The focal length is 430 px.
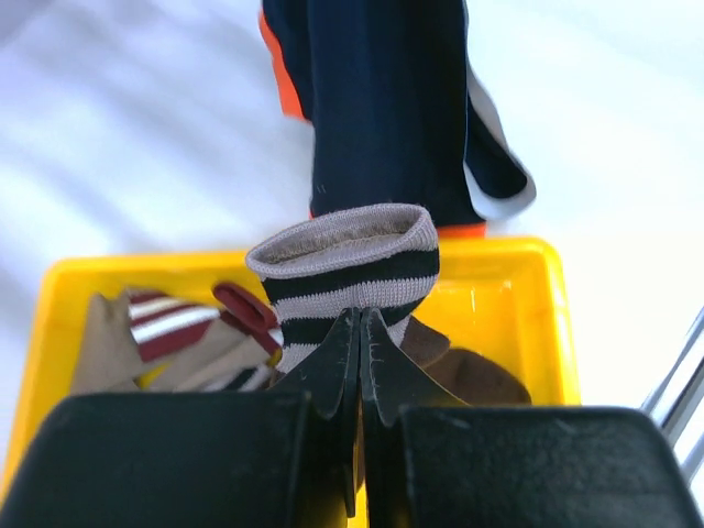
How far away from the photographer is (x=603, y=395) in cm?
30.6

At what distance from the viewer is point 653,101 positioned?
14.37 inches

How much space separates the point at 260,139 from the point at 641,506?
41.4 centimetres

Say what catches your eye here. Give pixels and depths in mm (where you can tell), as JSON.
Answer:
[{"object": "brown-white striped sock", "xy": [350, 264], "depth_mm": 140}, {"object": "yellow tray", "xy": [534, 297], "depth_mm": 296}, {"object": "navy sock", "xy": [385, 110]}]

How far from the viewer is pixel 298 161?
39.2cm

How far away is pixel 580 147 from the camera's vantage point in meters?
0.362

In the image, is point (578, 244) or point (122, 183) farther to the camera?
point (122, 183)

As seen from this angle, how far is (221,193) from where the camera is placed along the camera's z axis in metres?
0.392

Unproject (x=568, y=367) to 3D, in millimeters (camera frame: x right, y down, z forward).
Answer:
(128, 63, 259)

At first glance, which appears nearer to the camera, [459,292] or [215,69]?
[459,292]

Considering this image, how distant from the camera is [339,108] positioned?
260mm

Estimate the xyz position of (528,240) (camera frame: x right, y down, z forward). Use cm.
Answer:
(11.3, -1.6, 28.3)

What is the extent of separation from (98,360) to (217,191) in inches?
6.70

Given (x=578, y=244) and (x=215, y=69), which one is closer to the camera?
(x=578, y=244)

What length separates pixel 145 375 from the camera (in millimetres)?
336

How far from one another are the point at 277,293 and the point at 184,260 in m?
0.190

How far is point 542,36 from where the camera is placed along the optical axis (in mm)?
397

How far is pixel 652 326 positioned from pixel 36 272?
524 millimetres
